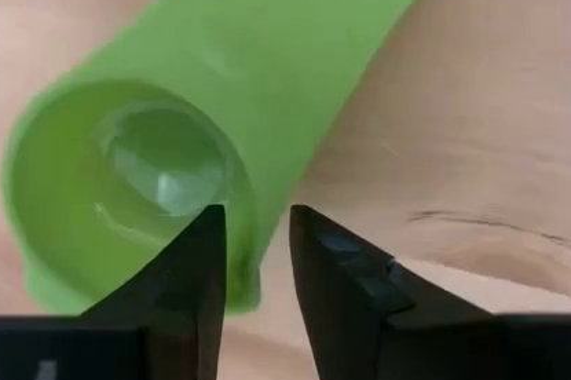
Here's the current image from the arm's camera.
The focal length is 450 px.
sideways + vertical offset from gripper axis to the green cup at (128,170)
4 cm to the left, 0 cm up
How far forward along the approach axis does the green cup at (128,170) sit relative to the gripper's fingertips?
2 cm
